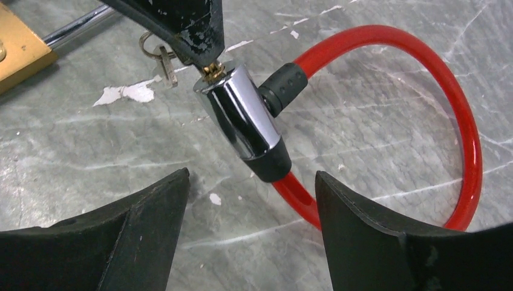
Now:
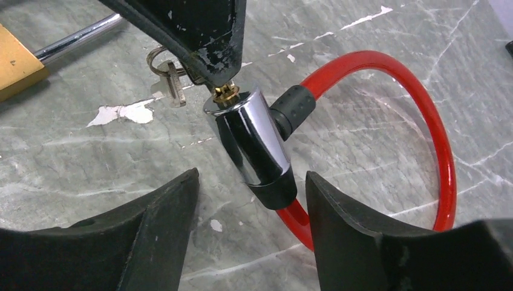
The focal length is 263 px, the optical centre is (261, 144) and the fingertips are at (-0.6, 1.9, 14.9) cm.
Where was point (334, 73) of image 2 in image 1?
[332, 50]
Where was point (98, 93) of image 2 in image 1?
[102, 75]
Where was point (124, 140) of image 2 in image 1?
[127, 118]
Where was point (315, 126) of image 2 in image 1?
[319, 103]
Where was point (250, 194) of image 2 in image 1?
[248, 169]
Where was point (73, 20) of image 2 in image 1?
[79, 7]
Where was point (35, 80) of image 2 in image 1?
[45, 64]
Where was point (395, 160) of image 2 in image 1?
[409, 137]
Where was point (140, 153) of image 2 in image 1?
[142, 130]
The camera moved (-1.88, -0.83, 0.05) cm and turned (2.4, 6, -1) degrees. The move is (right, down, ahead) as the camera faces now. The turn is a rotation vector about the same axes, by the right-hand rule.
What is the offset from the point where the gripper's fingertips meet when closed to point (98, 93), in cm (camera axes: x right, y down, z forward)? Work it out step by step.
In image 1: (102, 75)
Lens distortion: small
With the camera's turn undone = (102, 75) rotated by (-2.4, -6, 1) degrees = (65, 79)
Parallax in x = 65 - 98 = -33 px
Pixels from centre = 65 - 261 = -196 px
Depth = (focal length · move right - pixels from centre · move ahead) / parallax = (263 · (-1.88) - (-196) · 0.05) / (-33) = (-494.44 - (-9.8)) / (-33) = -484.64 / (-33) = 14.7 cm
Right of the camera = (x - centre x) · depth / focal length = (98 - 261) · 14.7 / 263 = -9.1 cm
Down from the camera = (y - centre y) · depth / focal length = (93 - 144) · 14.7 / 263 = -2.9 cm
From the fingertips = (right, down, depth) - fingertips = (-9.1, -2.9, 14.7) - (-0.6, 1.9, 14.9) = (-8.5, -4.8, -0.2) cm
Between the fingers? no
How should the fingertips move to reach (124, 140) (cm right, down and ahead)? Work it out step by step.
In image 1: (127, 118)
Lens distortion: small
With the camera's turn undone = (127, 118) rotated by (-2.4, -6, 1) degrees = (91, 125)
Parallax in x = 91 - 124 = -33 px
Pixels from centre = 91 - 261 = -170 px
Depth = (focal length · move right - pixels from centre · move ahead) / parallax = (263 · (-1.88) - (-170) · 0.05) / (-33) = (-494.44 - (-8.5)) / (-33) = -485.94 / (-33) = 14.7 cm
Right of the camera = (x - centre x) · depth / focal length = (124 - 261) · 14.7 / 263 = -7.7 cm
Down from the camera = (y - centre y) · depth / focal length = (140 - 144) · 14.7 / 263 = -0.2 cm
From the fingertips = (right, down, depth) - fingertips = (-7.7, -0.2, 14.7) - (-0.6, 1.9, 14.9) = (-7.1, -2.1, -0.2) cm
Between the fingers? no
